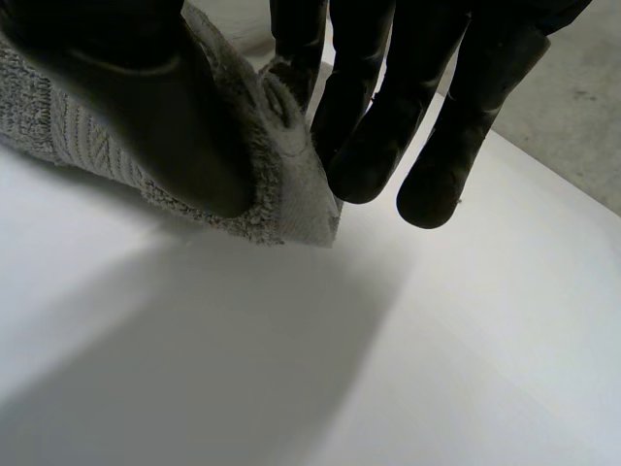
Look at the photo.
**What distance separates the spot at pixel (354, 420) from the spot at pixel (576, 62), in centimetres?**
61.9 centimeters

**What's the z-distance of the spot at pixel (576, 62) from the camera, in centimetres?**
54.4 centimeters

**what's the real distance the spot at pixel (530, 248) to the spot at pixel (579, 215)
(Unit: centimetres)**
21.4 centimeters

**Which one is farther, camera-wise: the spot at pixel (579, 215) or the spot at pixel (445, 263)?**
the spot at pixel (579, 215)

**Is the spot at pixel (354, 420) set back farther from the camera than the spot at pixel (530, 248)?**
no

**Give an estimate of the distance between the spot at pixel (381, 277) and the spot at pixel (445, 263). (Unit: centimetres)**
6.0 centimeters

